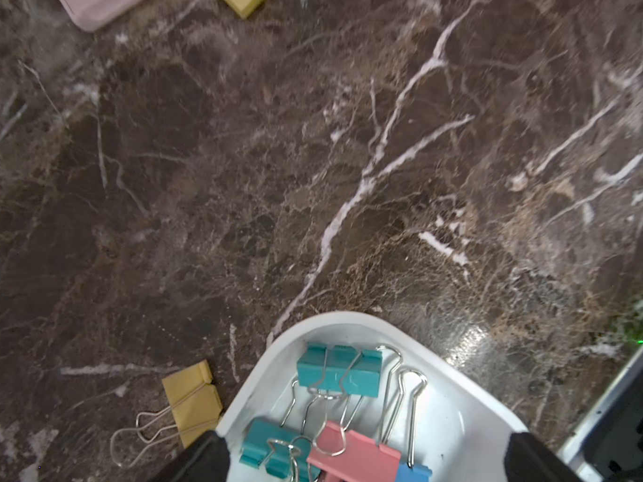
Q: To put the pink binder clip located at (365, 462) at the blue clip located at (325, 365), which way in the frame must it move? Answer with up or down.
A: Up.
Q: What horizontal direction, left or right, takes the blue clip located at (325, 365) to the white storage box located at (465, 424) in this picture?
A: Right.
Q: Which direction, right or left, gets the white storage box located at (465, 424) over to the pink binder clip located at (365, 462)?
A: Left.
